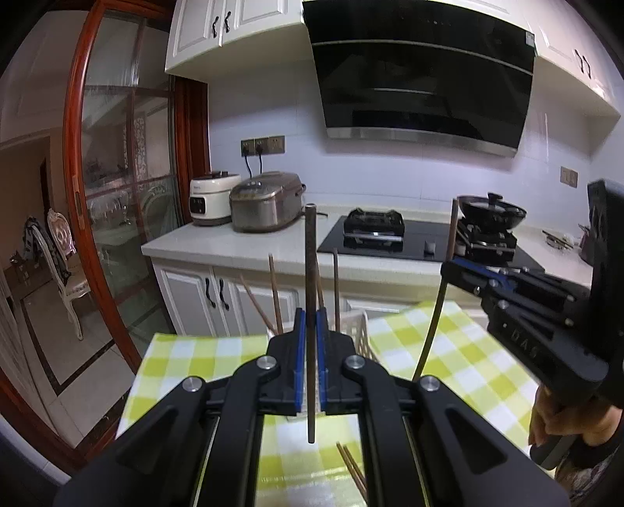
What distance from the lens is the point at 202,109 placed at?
1112 mm

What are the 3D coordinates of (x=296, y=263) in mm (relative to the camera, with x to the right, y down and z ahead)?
(-42, 17, 671)

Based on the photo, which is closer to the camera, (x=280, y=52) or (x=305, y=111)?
(x=280, y=52)

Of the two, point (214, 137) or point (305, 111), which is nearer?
point (305, 111)

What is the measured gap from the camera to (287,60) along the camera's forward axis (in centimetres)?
89.5

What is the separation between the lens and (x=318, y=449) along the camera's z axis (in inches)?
10.65

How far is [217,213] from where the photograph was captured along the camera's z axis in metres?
1.022

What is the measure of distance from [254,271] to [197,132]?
1.009m

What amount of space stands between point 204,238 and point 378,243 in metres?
0.673

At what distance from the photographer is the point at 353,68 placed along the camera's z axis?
68.9cm

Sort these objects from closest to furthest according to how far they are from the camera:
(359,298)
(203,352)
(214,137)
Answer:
(203,352), (359,298), (214,137)

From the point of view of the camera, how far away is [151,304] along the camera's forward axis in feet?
3.626

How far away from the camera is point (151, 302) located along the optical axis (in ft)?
3.624

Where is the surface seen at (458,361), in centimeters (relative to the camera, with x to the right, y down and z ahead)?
(30.8, 21.8, 40.0)

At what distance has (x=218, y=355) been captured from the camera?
0.456m

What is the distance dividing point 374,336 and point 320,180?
0.859m

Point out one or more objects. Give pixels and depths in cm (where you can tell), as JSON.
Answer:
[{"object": "yellow-green checked cloth", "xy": [195, 359], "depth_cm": 43.7}, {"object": "hob", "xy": [374, 230], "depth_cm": 81.6}, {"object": "glass door", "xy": [129, 195]}, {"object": "dark chopstick", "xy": [310, 269]}, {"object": "wok", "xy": [491, 213], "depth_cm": 63.1}, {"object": "white slotted basket", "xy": [361, 332], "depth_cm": 36.0}]

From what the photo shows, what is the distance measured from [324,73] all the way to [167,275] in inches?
41.30
